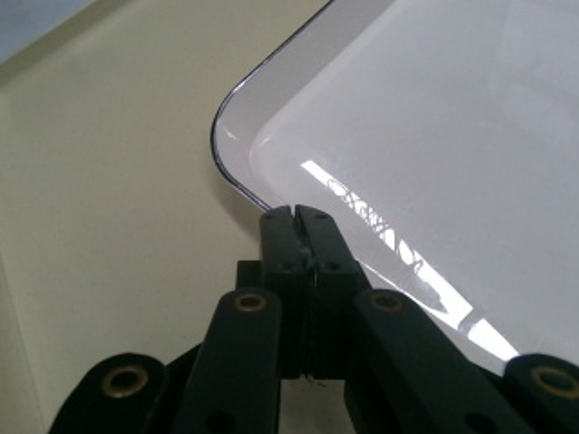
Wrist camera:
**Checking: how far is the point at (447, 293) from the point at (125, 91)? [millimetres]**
About 166 mm.

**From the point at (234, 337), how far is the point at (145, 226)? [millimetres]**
About 98 mm.

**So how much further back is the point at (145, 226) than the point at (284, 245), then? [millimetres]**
About 60 mm.

